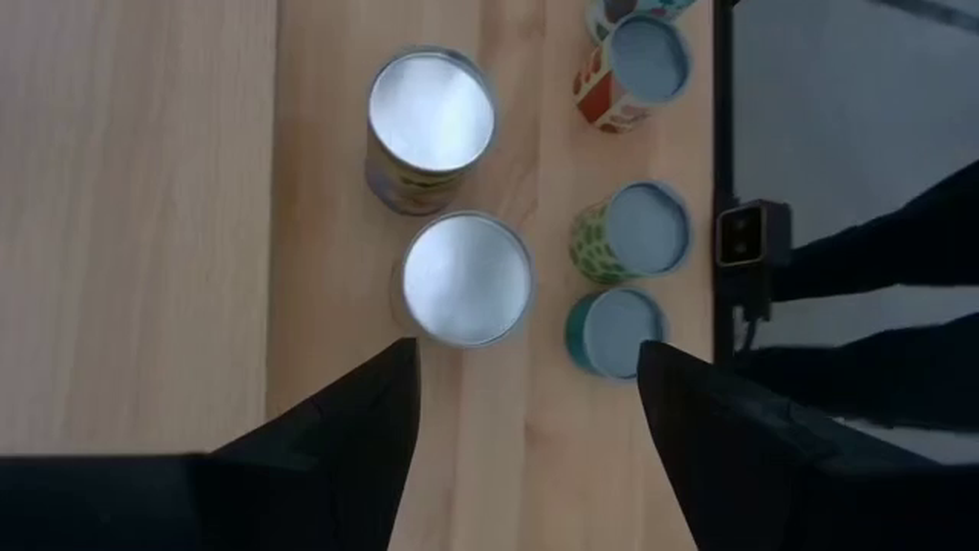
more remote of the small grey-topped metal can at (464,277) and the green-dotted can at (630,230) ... green-dotted can
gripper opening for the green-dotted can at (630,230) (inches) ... 3
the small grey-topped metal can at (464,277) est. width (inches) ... 3
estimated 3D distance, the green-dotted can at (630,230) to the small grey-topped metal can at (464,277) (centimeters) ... 13
